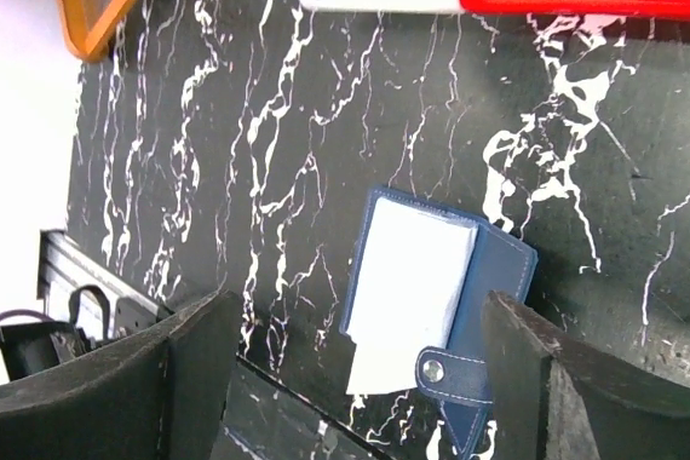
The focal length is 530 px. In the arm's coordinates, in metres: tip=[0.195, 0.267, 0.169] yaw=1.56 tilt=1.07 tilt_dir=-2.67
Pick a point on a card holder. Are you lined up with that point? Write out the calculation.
Card holder: at (502, 259)
Going straight down, the gripper lands at: (562, 276)
Gap right in the image: about -0.026 m
Gap up in the image: about 0.009 m
Image right, in the arm's axes = (cos(yaw), sin(yaw)) = (cos(1.56), sin(1.56)) = (0.011, 1.000)
Image up, in the arm's axes = (-sin(yaw), cos(yaw)) = (-1.000, 0.011)
Move = gap right * image right + gap up * image up = -0.026 * (0.011, 1.000) + 0.009 * (-1.000, 0.011) = (-0.009, -0.026) m
Target = tip + move = (0.195, 0.267) + (-0.009, -0.026) = (0.186, 0.241) m
Length of the move = sqrt((-0.009)^2 + (-0.026)^2) = 0.028 m
Lined up (within 0.02 m)? 0.028 >= 0.02, so no
